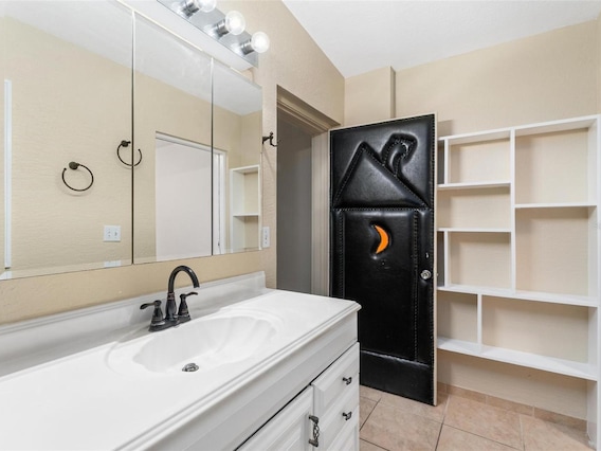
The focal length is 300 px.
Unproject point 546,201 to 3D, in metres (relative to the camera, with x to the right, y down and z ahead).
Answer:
(1.55, -0.15, 1.94)

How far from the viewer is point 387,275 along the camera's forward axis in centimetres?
211

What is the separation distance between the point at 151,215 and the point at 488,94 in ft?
7.48

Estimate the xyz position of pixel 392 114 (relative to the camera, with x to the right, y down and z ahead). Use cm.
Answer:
(72, -87, 237)

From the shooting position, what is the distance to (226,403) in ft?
2.02

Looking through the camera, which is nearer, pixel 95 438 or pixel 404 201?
pixel 95 438

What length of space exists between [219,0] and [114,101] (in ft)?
2.41

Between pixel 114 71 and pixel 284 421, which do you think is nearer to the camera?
pixel 284 421

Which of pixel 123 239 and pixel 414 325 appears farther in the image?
pixel 414 325

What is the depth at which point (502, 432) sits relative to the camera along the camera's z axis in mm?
1801

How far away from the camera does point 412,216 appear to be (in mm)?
2045

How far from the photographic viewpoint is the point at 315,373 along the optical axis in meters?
0.96

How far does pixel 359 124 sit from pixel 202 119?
4.98 feet

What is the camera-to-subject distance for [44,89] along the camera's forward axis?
779 mm

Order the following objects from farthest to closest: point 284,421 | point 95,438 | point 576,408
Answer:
point 576,408 > point 284,421 > point 95,438

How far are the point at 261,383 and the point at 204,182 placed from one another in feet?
2.79

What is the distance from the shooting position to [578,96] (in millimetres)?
1872

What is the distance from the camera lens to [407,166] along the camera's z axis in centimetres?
205

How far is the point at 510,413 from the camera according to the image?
6.51 feet

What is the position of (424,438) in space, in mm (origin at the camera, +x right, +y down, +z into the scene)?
(703, 1210, 1718)

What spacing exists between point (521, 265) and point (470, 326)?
0.54 meters

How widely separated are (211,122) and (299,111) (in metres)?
0.87

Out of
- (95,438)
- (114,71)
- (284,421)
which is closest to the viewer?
(95,438)
